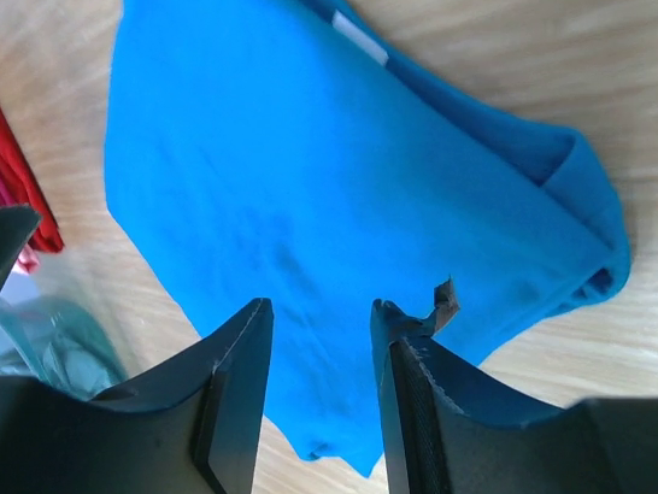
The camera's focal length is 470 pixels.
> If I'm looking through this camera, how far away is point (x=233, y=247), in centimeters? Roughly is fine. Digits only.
24
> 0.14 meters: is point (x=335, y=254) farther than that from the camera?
yes
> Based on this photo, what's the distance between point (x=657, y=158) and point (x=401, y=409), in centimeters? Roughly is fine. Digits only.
10
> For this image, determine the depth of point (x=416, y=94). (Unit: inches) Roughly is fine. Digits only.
6
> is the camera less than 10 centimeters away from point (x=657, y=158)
no
